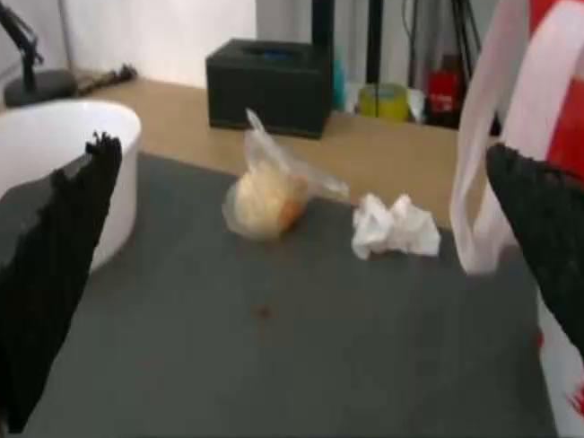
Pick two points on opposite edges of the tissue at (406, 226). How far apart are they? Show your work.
True size: about 9.2 cm
Endpoints: (353, 226), (436, 226)
Apparent size = 436 - 353 = 83 px
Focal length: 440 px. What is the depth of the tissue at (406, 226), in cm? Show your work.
Distance = focal length * true size / apparent size = 440 * 9.2 / 83 = 48.8 cm
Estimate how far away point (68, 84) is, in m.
0.912
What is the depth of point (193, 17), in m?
0.927
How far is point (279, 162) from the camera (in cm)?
50.8
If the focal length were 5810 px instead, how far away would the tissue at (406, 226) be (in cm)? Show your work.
Distance = focal length * true size / apparent size = 5810 * 9.2 / 83 = 644.0 cm
